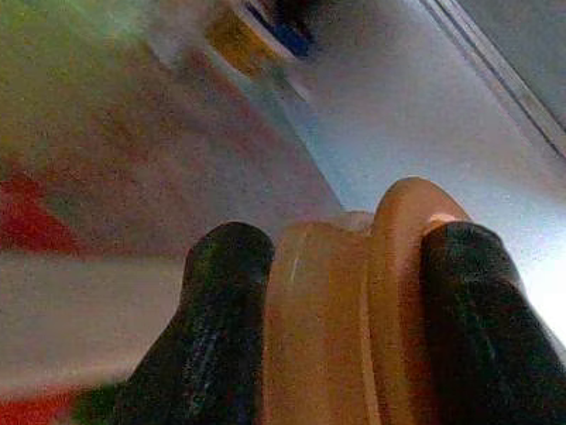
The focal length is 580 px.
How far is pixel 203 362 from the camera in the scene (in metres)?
0.066

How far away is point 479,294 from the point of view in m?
0.074

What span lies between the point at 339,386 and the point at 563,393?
2.7 centimetres

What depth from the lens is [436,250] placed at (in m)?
0.088

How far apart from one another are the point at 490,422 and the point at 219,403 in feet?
0.095

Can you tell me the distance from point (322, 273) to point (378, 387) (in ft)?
0.071

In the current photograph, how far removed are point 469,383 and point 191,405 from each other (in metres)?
0.032

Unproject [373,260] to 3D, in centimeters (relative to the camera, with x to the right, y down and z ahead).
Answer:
(1.3, 0.7, 8.5)

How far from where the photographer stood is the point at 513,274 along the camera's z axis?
0.083 m

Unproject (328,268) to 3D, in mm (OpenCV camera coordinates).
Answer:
(7, 9, 89)

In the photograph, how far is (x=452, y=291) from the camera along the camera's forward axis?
7.7 centimetres

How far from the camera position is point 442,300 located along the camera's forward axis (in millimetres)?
78

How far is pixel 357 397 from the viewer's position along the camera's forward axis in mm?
73

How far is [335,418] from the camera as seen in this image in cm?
7.2

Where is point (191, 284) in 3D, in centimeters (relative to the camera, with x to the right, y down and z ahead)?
(-1.3, 1.1, 8.5)

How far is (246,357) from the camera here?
69mm
